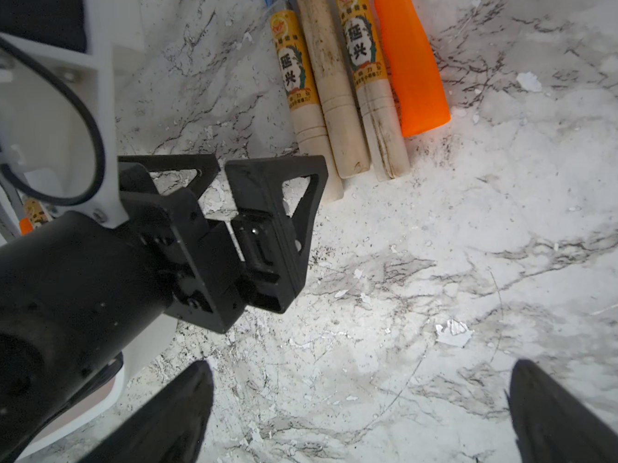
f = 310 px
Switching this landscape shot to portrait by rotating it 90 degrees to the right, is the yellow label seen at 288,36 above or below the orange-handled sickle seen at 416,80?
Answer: above
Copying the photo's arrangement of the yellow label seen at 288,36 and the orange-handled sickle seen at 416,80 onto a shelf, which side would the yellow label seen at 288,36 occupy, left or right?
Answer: left
